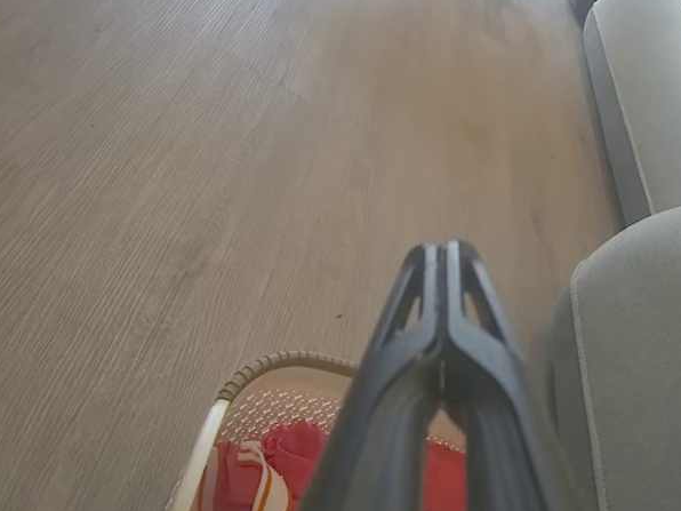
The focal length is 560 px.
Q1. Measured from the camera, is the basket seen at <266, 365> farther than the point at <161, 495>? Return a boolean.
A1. false

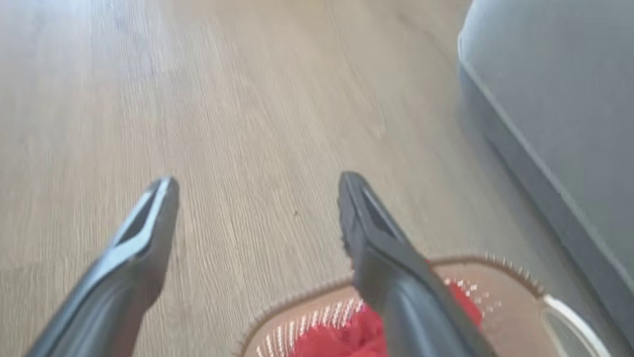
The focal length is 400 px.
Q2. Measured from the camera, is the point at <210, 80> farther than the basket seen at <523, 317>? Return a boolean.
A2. true

